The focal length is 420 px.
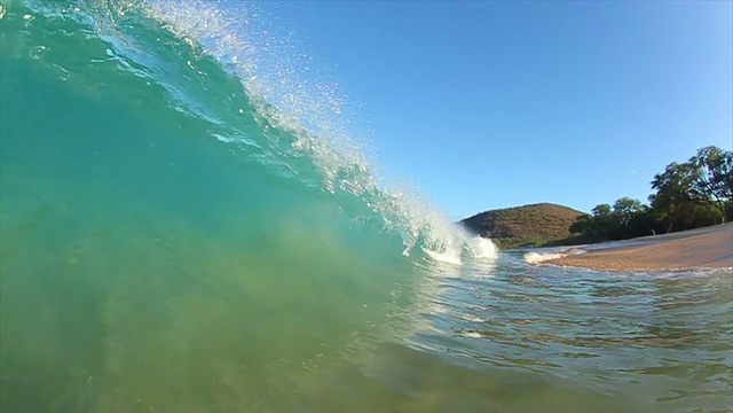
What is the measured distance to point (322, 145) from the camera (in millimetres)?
7746

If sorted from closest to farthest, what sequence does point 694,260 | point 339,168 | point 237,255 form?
point 237,255 → point 339,168 → point 694,260

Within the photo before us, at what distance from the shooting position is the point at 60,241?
3.53 meters

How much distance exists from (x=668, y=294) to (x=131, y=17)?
808cm

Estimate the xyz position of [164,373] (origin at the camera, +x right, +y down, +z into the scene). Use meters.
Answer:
(-1.12, 0.92, 2.35)

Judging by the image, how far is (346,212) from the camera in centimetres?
774

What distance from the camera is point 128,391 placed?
2.16 meters

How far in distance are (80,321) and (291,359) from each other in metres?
1.44

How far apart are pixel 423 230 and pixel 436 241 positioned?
1052 millimetres

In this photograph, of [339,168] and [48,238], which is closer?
[48,238]

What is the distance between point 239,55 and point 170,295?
4470 millimetres

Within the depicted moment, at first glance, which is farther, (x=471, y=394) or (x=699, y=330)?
(x=699, y=330)

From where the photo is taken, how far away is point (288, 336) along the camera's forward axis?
3002mm

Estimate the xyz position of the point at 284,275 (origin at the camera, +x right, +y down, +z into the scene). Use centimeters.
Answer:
(-85, 72, 440)

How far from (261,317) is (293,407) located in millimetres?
1383

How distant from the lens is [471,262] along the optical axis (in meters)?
13.3

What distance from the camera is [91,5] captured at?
537 cm

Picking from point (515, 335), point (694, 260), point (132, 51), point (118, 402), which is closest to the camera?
point (118, 402)

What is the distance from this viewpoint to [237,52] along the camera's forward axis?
655 cm

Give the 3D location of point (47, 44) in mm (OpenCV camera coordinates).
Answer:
(-3633, -1846, 4828)

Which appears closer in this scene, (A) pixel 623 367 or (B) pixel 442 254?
(A) pixel 623 367

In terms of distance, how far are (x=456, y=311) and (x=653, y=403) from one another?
2.30 m

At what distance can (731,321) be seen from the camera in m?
3.55
